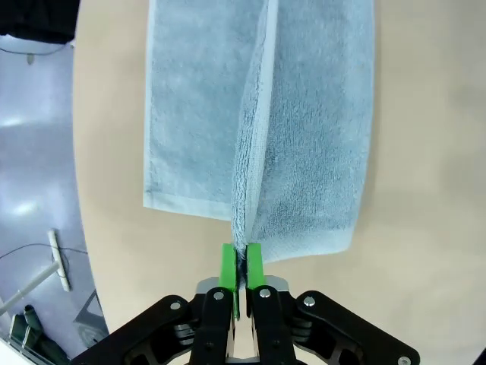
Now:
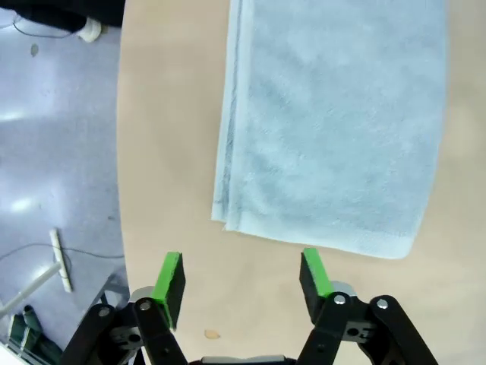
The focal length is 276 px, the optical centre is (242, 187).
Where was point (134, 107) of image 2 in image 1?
[84, 116]
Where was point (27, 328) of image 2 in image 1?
[28, 327]
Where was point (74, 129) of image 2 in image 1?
[69, 133]
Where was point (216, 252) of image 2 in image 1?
[150, 234]
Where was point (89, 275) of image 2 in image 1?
[86, 274]
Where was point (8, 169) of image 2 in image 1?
[8, 172]
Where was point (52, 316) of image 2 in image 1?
[51, 316]
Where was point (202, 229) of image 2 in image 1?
[138, 214]
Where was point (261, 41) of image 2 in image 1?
[170, 56]
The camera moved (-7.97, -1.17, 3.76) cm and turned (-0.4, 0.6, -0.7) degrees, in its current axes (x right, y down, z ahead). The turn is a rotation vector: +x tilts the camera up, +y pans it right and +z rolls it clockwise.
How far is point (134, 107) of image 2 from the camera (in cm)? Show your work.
In image 1: (84, 116)
Lens distortion: too large to triangulate
Depth by eye ≈ 22.1 cm
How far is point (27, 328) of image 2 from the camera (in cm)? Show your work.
In image 1: (28, 327)
Lens distortion: too large to triangulate
Depth by eye ≈ 176.3 cm
